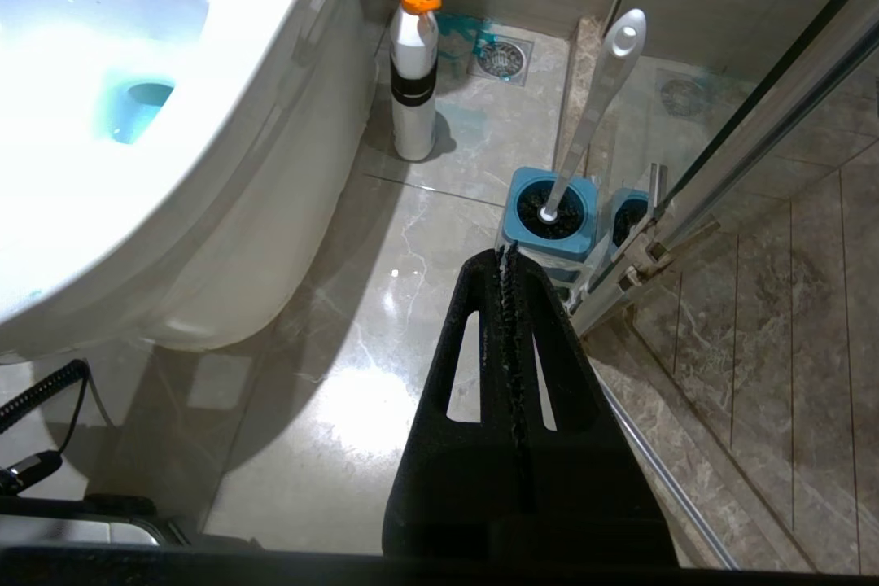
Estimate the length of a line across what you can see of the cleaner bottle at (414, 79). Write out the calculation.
Actual size ~ 5.6 cm
Opposite edges: (392, 79), (436, 80)
Size in the image = sqrt((436 - 392)**2 + (80 - 79)**2) = 44 px
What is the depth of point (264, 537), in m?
0.625
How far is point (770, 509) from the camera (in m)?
0.645
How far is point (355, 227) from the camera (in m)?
0.766
